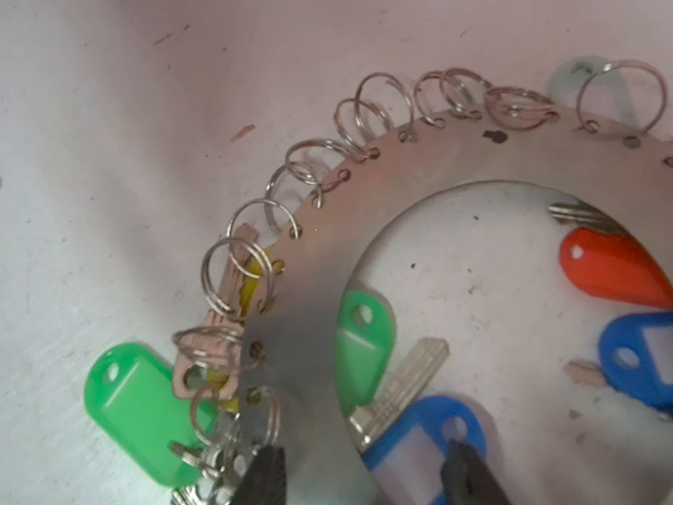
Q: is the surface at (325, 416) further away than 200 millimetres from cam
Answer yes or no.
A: no
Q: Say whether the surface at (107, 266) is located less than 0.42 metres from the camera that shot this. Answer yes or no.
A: yes
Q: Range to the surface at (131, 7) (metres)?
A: Estimated at 0.23 metres.
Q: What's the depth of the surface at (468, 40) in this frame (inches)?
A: Estimated at 7 inches.
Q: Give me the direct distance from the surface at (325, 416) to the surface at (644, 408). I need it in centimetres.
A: 8 centimetres
